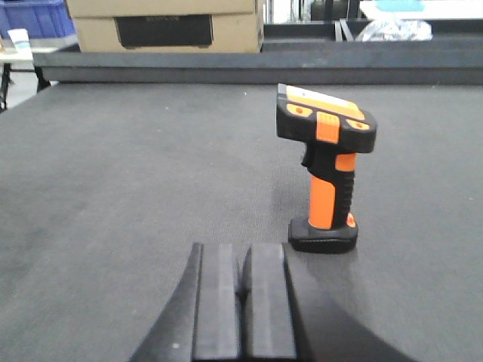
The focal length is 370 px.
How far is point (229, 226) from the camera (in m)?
0.473
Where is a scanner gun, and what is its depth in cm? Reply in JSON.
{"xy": [327, 176], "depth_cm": 38.3}
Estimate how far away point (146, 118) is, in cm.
80.0
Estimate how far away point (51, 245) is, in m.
0.458
